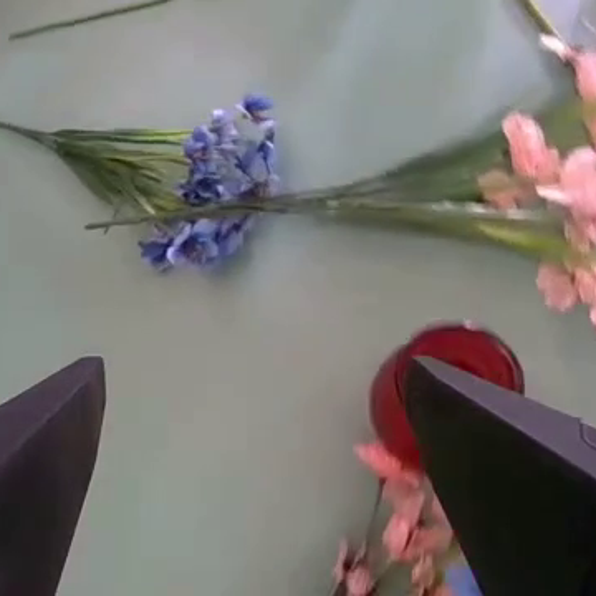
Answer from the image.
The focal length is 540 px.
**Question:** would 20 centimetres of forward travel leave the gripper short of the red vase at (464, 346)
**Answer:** No.

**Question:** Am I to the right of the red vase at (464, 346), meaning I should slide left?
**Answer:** No.

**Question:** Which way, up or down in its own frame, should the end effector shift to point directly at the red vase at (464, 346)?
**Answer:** Down.

